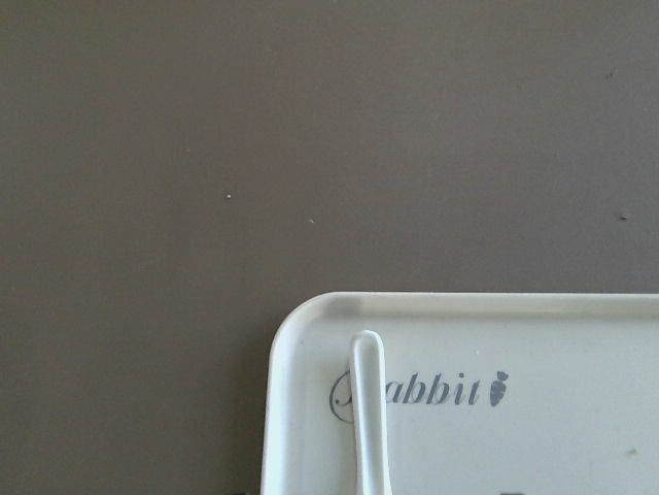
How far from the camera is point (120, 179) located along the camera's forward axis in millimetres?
290

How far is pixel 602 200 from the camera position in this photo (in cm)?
26.4

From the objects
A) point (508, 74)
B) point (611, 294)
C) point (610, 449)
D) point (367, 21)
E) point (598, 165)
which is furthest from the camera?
point (367, 21)

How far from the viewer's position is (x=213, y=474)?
0.231m

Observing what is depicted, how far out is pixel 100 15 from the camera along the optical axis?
0.335m

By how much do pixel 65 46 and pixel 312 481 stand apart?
32.1cm

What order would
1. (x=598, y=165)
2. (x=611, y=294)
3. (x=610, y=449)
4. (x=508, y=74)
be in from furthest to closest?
(x=508, y=74), (x=598, y=165), (x=611, y=294), (x=610, y=449)

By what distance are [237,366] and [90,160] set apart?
16.1cm

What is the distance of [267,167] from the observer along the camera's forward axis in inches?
11.25

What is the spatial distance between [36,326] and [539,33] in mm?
349

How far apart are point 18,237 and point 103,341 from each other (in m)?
0.088

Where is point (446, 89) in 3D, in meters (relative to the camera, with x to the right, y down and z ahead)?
(0.072, -0.097, 0.295)

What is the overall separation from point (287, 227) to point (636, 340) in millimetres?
189

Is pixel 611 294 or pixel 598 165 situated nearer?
pixel 611 294

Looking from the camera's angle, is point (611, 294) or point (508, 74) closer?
point (611, 294)

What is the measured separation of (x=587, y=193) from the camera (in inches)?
10.48

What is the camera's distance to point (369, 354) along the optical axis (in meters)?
0.243

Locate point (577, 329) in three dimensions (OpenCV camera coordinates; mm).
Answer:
(124, 42, 240)

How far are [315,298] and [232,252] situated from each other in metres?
0.059

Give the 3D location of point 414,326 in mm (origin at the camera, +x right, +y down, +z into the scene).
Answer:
(43, 42, 246)

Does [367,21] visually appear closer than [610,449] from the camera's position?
No

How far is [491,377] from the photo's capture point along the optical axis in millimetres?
236

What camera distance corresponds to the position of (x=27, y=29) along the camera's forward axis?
13.21 inches
